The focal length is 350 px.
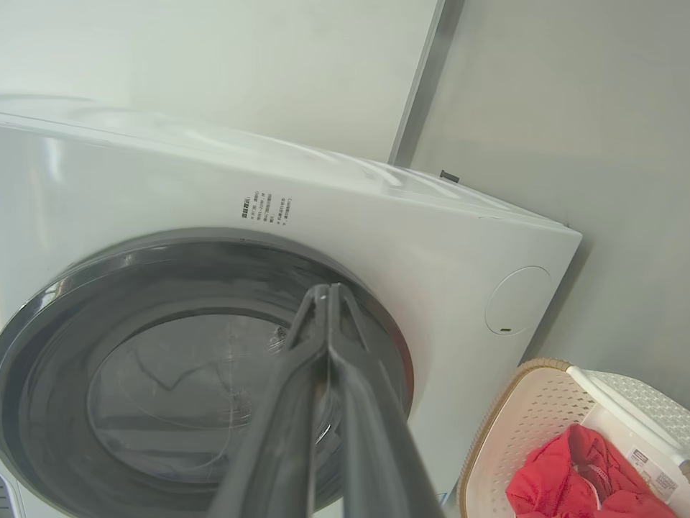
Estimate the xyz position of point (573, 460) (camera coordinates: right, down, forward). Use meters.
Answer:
(0.282, 0.248, 0.417)

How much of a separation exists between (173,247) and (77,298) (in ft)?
0.356

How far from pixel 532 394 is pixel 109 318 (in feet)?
1.583

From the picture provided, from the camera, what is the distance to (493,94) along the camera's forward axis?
77.9 centimetres

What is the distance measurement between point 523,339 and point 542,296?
0.236 ft

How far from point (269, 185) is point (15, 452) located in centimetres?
42.9

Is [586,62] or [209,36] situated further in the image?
[209,36]

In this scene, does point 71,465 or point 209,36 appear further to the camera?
point 209,36

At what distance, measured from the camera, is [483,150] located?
0.782 metres

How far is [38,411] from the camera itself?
376mm

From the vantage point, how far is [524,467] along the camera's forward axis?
1.465 ft

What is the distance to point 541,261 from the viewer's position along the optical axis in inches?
19.09

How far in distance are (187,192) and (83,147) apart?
3.63 inches

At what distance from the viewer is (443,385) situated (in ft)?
1.708

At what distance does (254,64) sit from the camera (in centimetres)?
87.2

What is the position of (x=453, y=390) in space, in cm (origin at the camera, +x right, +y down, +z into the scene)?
(16.5, 19.9, 53.0)

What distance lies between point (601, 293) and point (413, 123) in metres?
0.736

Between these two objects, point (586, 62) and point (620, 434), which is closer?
point (620, 434)

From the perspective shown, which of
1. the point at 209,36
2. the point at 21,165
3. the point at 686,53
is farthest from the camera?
the point at 209,36

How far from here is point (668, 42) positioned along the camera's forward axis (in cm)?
44.4

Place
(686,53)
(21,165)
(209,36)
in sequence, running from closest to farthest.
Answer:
1. (21,165)
2. (686,53)
3. (209,36)

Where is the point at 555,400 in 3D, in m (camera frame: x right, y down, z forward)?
(0.260, 0.174, 0.426)

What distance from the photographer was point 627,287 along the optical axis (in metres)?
0.443
